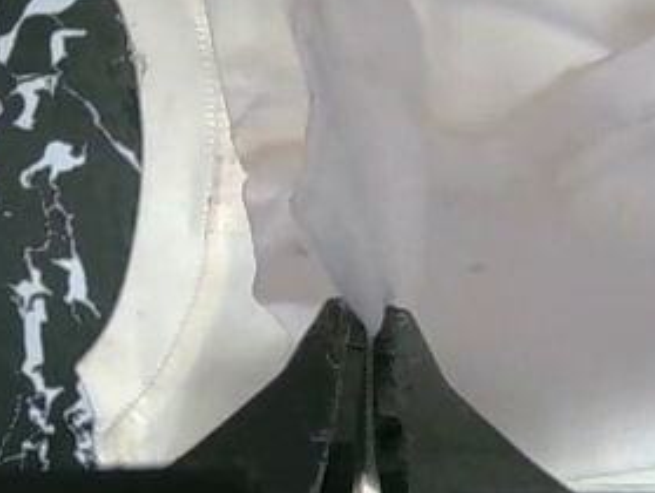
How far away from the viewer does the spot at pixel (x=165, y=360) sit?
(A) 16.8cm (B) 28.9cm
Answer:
B
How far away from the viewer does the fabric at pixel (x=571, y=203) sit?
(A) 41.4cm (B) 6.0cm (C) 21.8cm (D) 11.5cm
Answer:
C
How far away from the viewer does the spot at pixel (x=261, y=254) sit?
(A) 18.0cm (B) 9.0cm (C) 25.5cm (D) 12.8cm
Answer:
C
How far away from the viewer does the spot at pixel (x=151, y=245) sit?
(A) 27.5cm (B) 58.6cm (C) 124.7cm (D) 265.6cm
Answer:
A
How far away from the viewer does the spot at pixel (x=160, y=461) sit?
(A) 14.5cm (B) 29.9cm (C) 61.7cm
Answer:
B
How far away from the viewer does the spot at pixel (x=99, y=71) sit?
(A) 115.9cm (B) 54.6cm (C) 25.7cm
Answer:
C
